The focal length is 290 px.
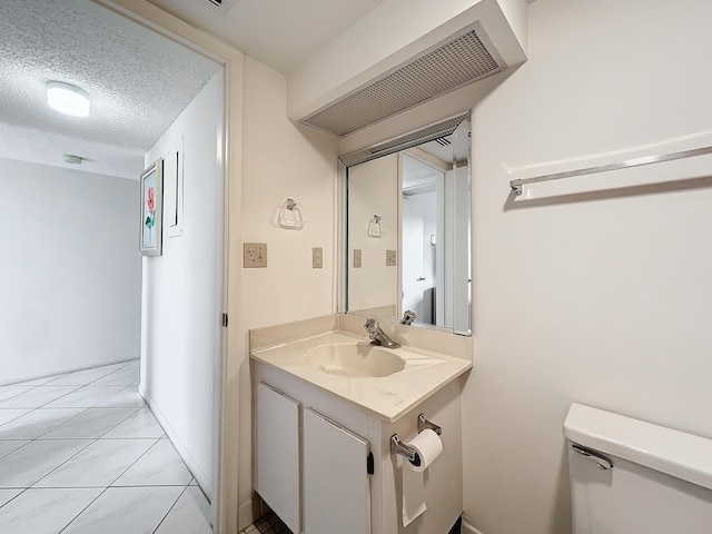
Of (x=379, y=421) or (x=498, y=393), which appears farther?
(x=498, y=393)

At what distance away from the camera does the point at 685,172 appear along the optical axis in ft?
2.61

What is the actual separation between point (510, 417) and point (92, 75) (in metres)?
2.54

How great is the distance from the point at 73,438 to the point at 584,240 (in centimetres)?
321

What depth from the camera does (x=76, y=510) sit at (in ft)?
4.70

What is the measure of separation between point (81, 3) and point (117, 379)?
11.1 ft

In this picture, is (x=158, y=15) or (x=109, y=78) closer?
(x=158, y=15)

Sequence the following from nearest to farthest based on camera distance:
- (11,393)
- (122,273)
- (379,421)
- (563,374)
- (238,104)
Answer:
1. (379,421)
2. (563,374)
3. (238,104)
4. (11,393)
5. (122,273)

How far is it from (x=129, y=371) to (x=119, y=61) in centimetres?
326

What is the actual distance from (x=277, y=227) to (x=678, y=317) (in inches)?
59.3

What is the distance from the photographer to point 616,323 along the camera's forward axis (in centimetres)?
90

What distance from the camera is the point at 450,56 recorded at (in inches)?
40.9

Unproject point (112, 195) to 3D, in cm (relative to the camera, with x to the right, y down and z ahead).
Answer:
(-296, -87, 347)

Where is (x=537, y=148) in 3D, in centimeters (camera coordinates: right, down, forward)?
(66, -43, 104)

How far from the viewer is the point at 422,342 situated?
53.0 inches

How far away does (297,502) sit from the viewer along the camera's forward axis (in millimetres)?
1093

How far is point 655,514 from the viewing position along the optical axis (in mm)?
708

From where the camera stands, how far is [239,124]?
1.29m

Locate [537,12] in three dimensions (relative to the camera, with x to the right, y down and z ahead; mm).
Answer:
(655, -915, 1028)

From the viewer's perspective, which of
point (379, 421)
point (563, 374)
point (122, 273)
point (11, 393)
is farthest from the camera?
point (122, 273)

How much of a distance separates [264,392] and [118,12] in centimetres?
152

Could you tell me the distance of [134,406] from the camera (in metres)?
2.48

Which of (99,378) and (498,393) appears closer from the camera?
(498,393)
